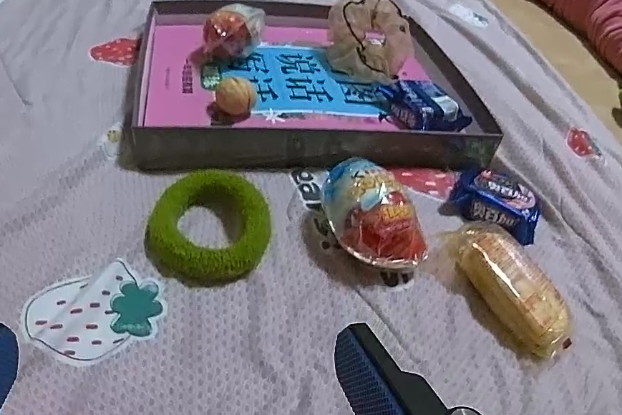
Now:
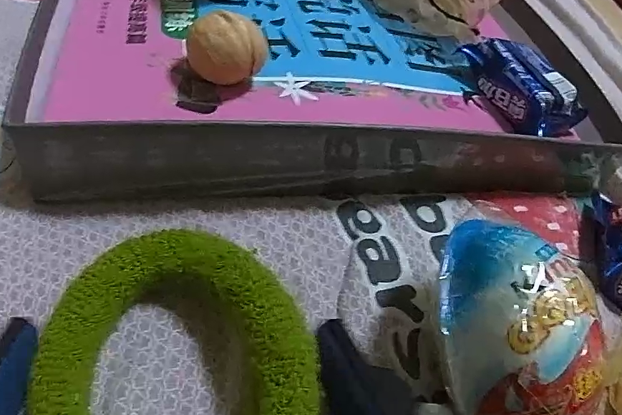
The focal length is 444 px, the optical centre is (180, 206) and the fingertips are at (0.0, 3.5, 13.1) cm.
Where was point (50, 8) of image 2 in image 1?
[141, 72]
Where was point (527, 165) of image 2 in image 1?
[417, 151]
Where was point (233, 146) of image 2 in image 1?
[240, 140]
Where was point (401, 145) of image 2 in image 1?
[330, 141]
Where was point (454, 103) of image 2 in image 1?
[370, 121]
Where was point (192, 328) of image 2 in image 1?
[218, 214]
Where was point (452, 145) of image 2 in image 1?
[360, 138]
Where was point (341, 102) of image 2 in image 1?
[298, 122]
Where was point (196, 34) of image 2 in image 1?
[220, 88]
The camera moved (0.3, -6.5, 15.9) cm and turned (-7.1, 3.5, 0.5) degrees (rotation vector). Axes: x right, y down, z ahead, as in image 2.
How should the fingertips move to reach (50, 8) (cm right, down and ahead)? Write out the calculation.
Match in image 1: (141, 72)
Lens distortion: too large to triangulate
Depth ~ 18.3 cm
Right of the camera ~ -6.0 cm
Down from the camera ~ -9.1 cm
Offset = (right, down, depth) - fingertips = (-6.0, -9.1, 18.3) - (0.0, 3.5, 13.1) = (-6.0, -12.6, 5.2) cm
Would the fingertips close on that exact spot? no
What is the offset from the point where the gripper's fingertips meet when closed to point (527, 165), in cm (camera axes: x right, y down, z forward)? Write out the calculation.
Match in image 1: (417, 151)
Lens distortion: too large to triangulate
Depth ~ 14.6 cm
Right of the camera ~ 14.8 cm
Down from the camera ~ -1.8 cm
Offset = (right, down, depth) - fingertips = (14.8, -1.8, 14.6) - (0.0, 3.5, 13.1) = (14.8, -5.3, 1.5) cm
Would the fingertips close on that exact spot? no
